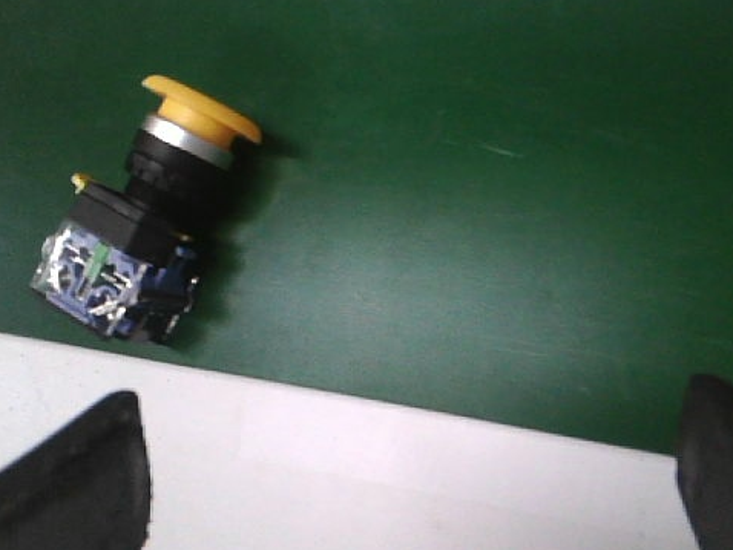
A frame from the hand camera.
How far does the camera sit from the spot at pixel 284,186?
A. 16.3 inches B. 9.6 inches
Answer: B
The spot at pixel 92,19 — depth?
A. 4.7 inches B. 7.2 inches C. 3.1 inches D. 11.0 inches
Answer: D
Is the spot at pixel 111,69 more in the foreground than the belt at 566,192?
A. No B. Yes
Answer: A
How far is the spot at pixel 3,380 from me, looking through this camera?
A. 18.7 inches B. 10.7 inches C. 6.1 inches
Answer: B
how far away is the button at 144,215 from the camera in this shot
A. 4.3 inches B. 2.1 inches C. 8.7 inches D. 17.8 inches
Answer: C
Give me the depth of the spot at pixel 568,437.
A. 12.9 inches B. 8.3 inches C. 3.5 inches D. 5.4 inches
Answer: B
